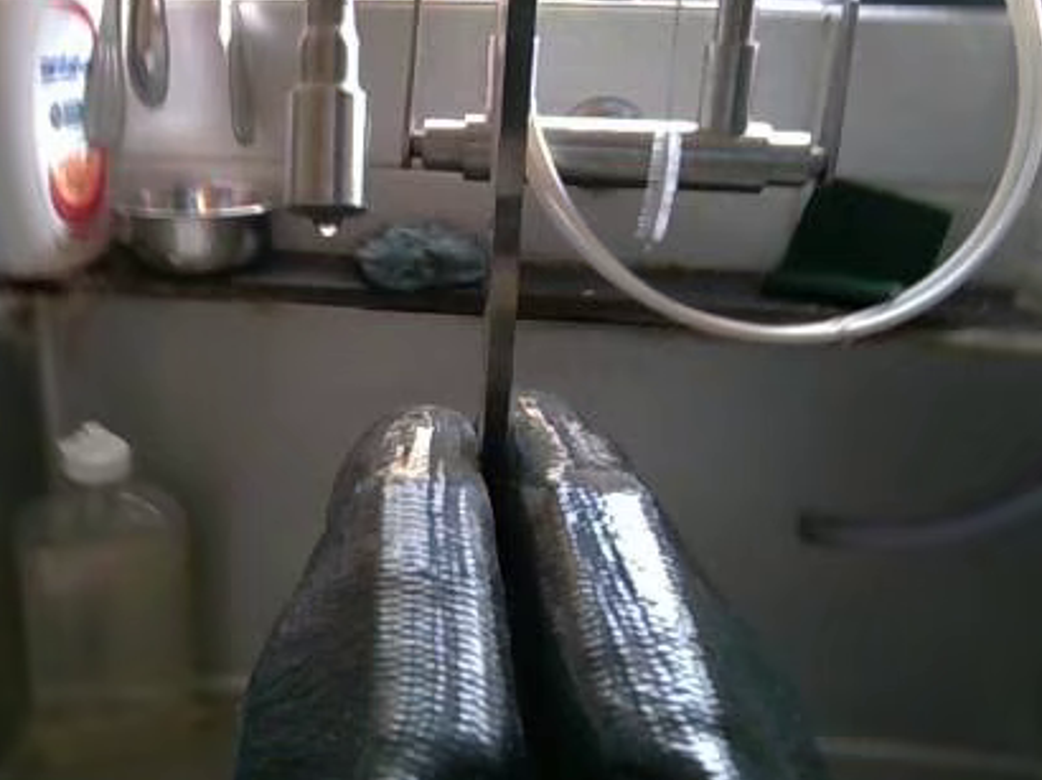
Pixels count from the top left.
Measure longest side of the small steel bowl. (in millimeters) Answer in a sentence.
It's about 73 mm long.
